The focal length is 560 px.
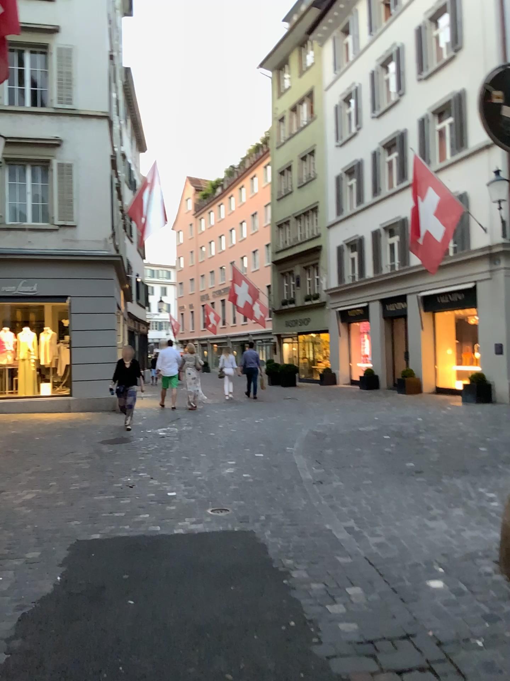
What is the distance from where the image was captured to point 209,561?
3.59 m

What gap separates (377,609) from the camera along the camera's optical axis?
9.55 ft

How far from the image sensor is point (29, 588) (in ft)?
10.6

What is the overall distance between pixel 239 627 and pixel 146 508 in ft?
7.39

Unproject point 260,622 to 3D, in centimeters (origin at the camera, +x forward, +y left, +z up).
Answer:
(279, -3, -143)

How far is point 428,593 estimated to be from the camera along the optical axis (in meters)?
3.08

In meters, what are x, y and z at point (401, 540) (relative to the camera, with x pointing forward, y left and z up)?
(3.89, -1.01, -1.42)

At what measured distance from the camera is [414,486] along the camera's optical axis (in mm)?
4957

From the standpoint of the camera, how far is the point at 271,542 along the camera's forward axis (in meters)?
3.96

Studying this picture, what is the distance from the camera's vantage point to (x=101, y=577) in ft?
11.0

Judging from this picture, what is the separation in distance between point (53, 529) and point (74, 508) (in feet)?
1.72

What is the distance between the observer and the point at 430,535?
393 centimetres

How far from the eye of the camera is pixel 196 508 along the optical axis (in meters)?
4.81

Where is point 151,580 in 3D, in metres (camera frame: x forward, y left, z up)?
(3.31, 0.60, -1.44)
